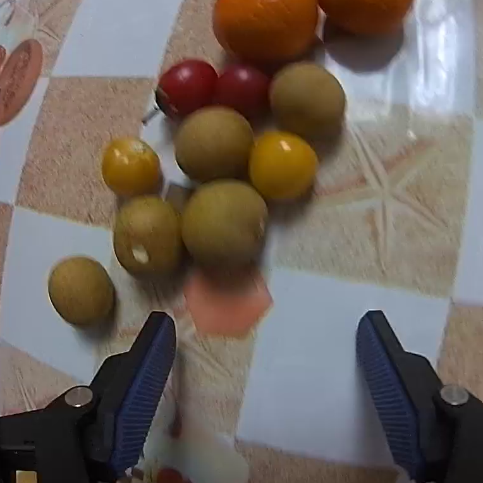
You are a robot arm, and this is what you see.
Operator: Do you know how wide the brown fruit seen at (212,145) is?
Robot: 2.6 cm.
Operator: open gripper how much for the yellow cherry tomato seen at (282,163)?
Robot: 2.1 cm.
Operator: How much distance lies between the brown fruit seen at (212,145) and the yellow cherry tomato seen at (282,163), point to point?
Robot: 2.3 cm.
Operator: What's the depth to the yellow cherry tomato seen at (282,163)?
Robot: 11.8 cm.
